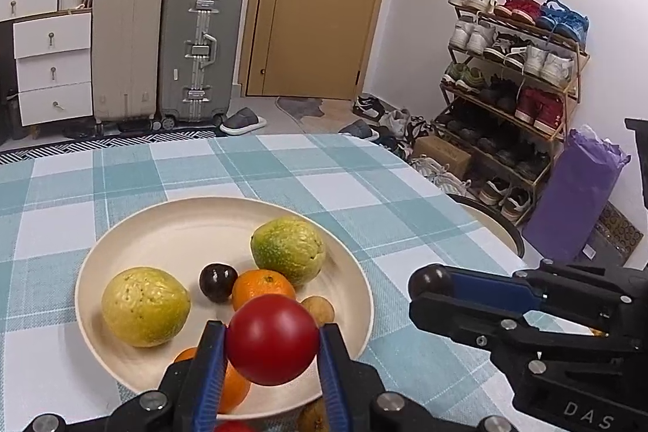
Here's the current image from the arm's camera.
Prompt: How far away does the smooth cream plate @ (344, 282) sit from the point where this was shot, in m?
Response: Around 0.302 meters

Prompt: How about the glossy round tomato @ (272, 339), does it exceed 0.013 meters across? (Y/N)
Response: Y

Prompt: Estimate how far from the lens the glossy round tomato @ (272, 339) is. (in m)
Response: Around 0.112 meters

